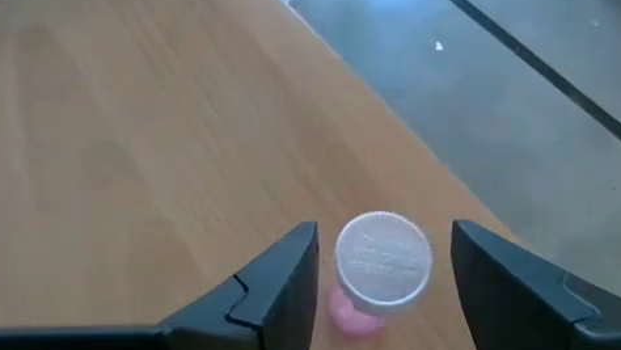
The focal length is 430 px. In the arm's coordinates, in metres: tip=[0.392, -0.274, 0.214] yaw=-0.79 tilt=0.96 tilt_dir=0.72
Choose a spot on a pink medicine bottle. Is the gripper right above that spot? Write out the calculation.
Pink medicine bottle: at (381, 261)
Where the gripper would land: (388, 246)
Gap right in the image ≈ -0.001 m
Gap up in the image ≈ -0.004 m
Image right, in the arm's axes = (cos(yaw), sin(yaw)) = (cos(-0.79), sin(-0.79)) = (0.704, -0.710)
Image up, in the arm's axes = (-sin(yaw), cos(yaw)) = (0.710, 0.704)
Move = gap right * image right + gap up * image up = -0.001 * (0.704, -0.710) + (-0.004) * (0.710, 0.704) = (-0.004, -0.002) m
Goal = tip + move = (0.392, -0.274) + (-0.004, -0.002) = (0.388, -0.276) m
Distance to move = sqrt((-0.004)^2 + (-0.002)^2) = 0.004 m
Lined up (within 0.02 m)? 0.004 < 0.02, so yes
